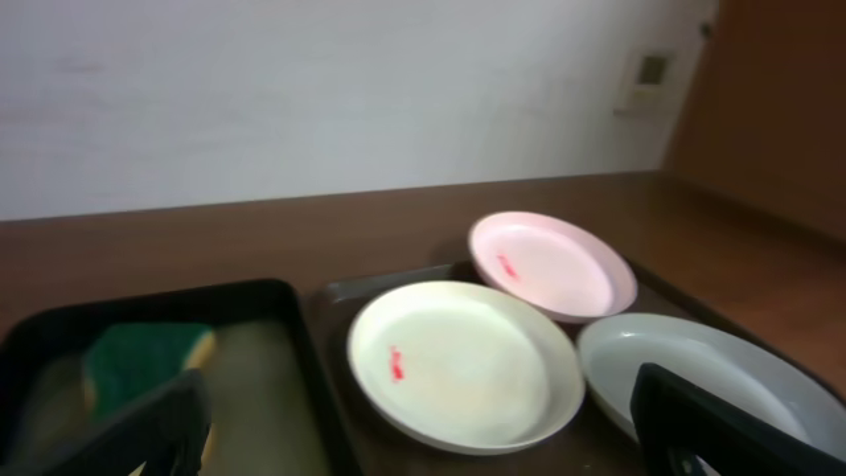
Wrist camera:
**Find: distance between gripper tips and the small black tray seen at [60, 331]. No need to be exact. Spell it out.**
Thirteen inches

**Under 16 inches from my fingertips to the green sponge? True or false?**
True

